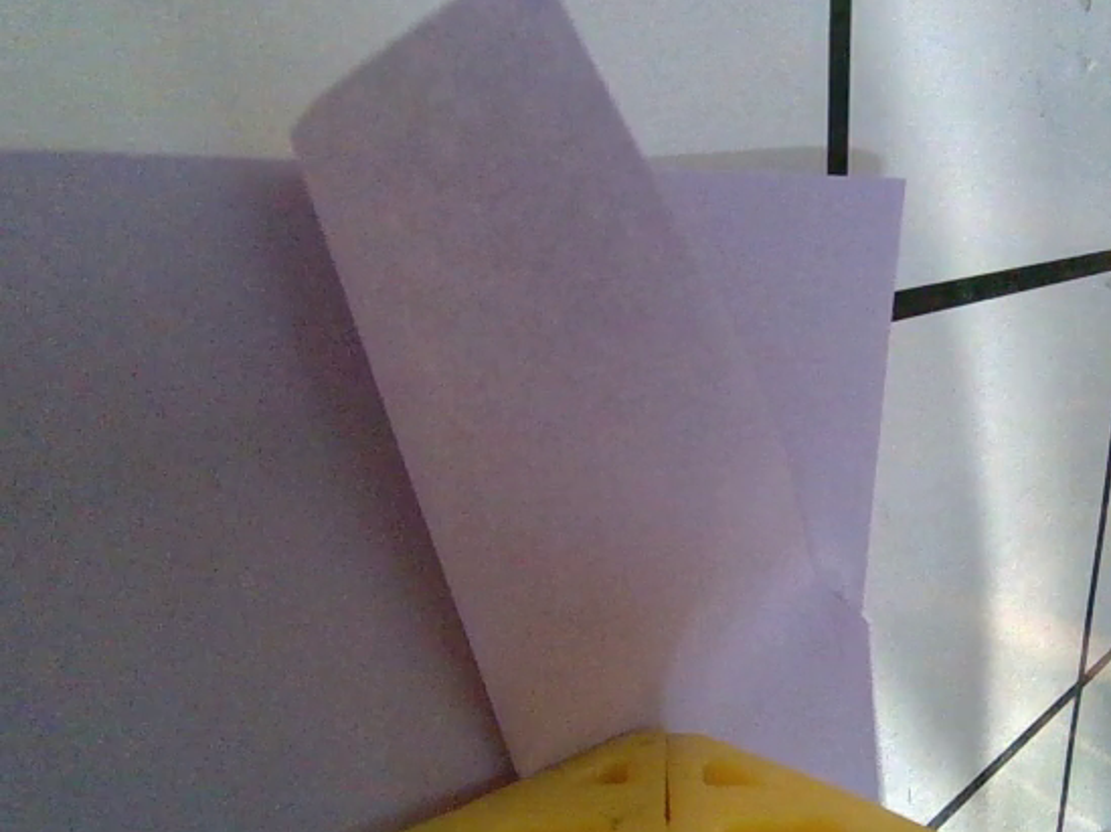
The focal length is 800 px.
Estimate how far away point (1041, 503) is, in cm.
15.4
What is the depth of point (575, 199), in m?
0.071
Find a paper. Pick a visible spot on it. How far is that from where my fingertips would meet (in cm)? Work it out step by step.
Where the fingertips would meet: pixel (655, 774), depth: about 9.4 cm
Paper: pixel (587, 428), depth: about 7.5 cm
Ahead = object depth - fingertip depth = 7.5 - 9.4 = -1.9 cm
Right of the fingertips: about -0.7 cm
Down from the fingertips: about -3.9 cm
Straight-line distance = sqrt(ahead^2 + right^2 + down^2) = sqrt((-1.9)^2 + (-0.7)^2 + (-3.9)^2) = 4.4 cm
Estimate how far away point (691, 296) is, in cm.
8.1
